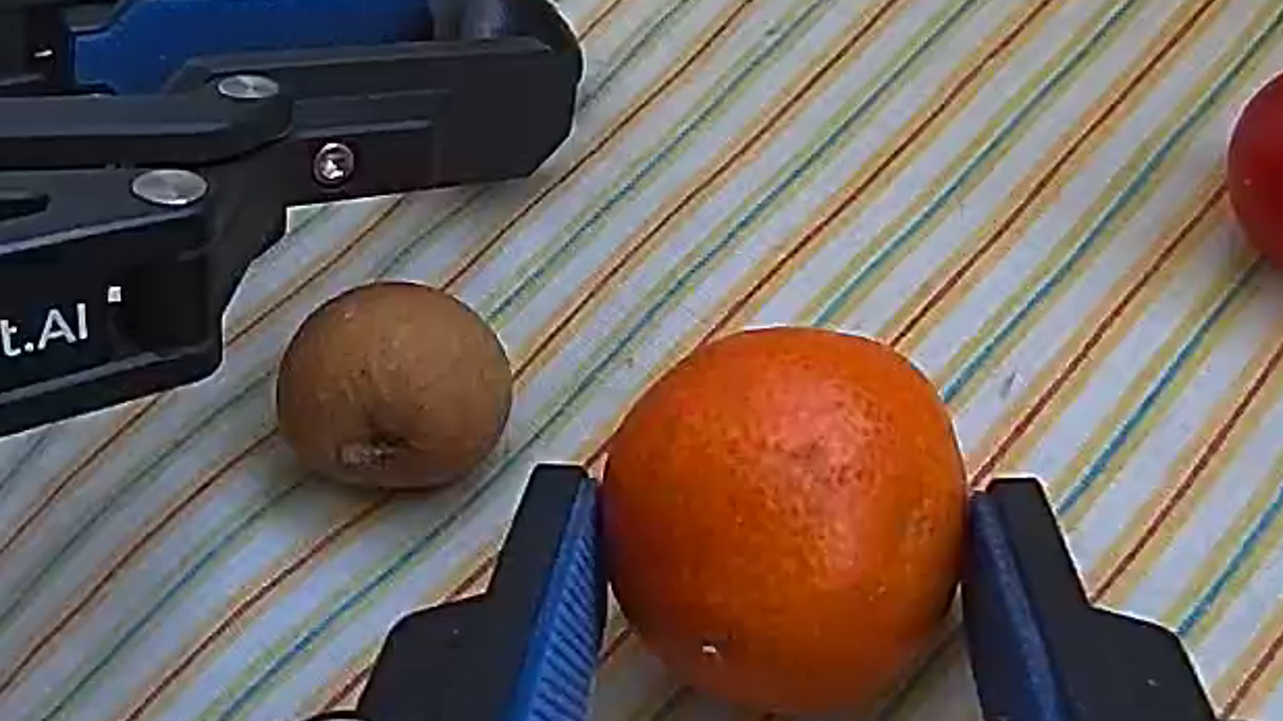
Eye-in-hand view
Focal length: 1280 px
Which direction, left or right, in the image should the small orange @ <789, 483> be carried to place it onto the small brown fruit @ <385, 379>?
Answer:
Left
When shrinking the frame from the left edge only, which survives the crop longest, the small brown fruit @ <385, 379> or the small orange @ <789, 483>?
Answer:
The small orange
